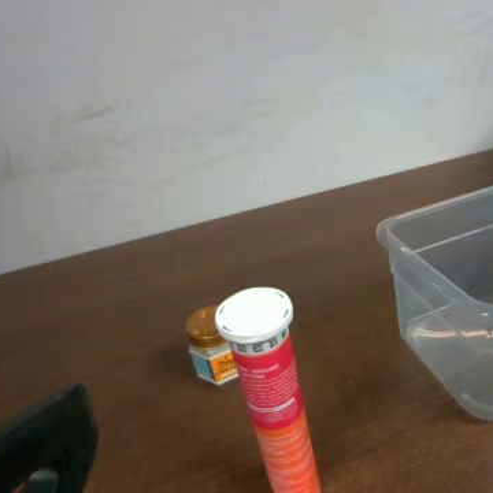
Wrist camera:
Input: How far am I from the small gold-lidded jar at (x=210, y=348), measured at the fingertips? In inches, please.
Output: Around 9.9 in to the small gold-lidded jar at (x=210, y=348).
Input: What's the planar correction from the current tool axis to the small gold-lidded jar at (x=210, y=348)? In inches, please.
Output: To center the small gold-lidded jar at (x=210, y=348) on the tool axis, the gripper moves 3.0 in to the left and 5.6 in down.
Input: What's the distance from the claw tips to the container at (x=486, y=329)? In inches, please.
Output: 6.9 in in a straight line.
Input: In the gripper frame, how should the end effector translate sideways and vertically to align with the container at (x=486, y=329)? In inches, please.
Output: Aligning the claw with the container at (x=486, y=329) in the end effector's frame takes 3.8 in to the right and 2.9 in down.
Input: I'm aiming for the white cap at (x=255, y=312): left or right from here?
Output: I'm going with left.
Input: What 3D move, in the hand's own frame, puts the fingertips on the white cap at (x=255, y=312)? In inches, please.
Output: The hand-frame displacement from the fingertips to the white cap at (x=255, y=312) is 0.9 in to the left, 1.3 in down and 3.2 in forward.
